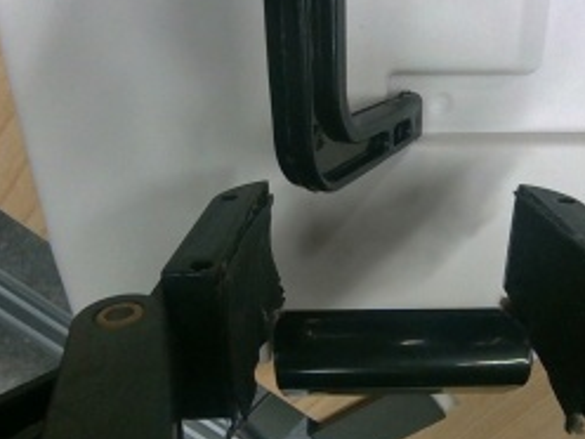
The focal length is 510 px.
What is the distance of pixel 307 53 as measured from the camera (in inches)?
2.71

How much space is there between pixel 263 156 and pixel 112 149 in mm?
35

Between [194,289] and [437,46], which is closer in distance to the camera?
[194,289]

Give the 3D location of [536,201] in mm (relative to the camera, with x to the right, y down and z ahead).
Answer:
(44, -3, 89)

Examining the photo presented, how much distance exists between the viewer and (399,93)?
113 millimetres

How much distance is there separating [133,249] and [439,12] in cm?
9.1

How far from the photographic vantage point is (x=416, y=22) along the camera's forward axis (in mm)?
108

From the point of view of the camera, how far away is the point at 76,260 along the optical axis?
13.6 centimetres

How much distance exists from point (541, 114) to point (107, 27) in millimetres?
99

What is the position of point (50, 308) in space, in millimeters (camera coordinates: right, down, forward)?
(-412, 151, 926)

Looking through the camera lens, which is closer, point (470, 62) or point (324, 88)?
point (324, 88)

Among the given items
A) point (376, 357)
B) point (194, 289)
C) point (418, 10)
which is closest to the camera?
point (194, 289)

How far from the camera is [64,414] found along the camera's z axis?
0.06 metres

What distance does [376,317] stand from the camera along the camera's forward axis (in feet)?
0.45

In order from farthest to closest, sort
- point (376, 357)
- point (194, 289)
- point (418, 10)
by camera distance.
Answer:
point (376, 357) → point (418, 10) → point (194, 289)

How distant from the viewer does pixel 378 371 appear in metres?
0.14

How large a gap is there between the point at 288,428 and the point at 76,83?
135mm

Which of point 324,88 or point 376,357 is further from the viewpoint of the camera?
point 376,357

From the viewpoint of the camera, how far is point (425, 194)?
4.85 inches

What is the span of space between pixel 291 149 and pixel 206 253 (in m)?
0.02

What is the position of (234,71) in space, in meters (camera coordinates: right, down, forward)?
(-0.013, -0.033, 0.116)

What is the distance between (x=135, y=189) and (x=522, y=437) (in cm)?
15.7

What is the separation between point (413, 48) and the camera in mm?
110
